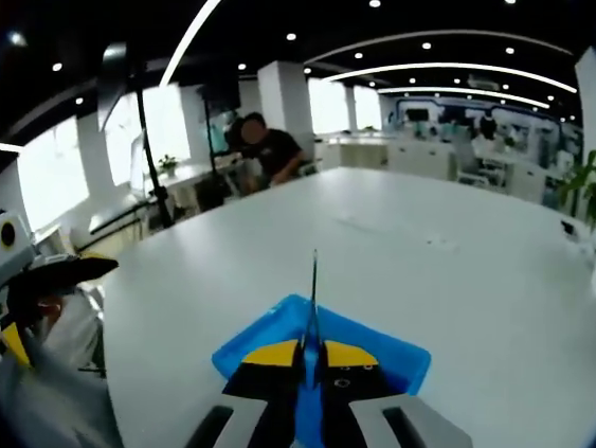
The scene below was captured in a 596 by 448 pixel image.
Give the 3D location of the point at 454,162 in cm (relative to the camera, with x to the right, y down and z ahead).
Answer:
(175.4, -71.5, 200.8)

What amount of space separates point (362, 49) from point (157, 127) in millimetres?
4006

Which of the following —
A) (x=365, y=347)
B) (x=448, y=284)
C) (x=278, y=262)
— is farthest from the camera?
(x=278, y=262)

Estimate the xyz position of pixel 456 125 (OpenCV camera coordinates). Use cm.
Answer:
(358.7, -230.9, 380.5)

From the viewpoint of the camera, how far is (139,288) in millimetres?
375

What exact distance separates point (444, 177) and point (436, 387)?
8.153 feet

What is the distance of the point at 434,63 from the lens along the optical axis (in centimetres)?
299.3

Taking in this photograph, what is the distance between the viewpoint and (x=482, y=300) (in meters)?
0.234

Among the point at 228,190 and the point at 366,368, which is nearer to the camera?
the point at 366,368

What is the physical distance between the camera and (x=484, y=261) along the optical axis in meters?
0.309

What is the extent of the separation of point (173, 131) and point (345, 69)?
12.157 ft

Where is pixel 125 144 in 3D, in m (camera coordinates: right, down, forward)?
(-2.968, -1.380, 2.812)

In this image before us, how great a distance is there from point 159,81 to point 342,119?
13.807 ft

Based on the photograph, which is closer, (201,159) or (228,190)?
(228,190)

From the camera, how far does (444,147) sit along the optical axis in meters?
1.969

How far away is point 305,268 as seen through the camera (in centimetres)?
38.8

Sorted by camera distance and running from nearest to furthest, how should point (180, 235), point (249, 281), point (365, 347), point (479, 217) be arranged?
point (365, 347)
point (249, 281)
point (479, 217)
point (180, 235)

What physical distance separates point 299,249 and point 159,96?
4.168 metres

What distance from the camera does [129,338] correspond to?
0.250 metres

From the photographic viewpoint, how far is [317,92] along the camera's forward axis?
173.58 inches

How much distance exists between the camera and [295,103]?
3.426 m

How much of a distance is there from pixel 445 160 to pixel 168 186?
2.800m

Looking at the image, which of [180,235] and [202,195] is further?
[202,195]
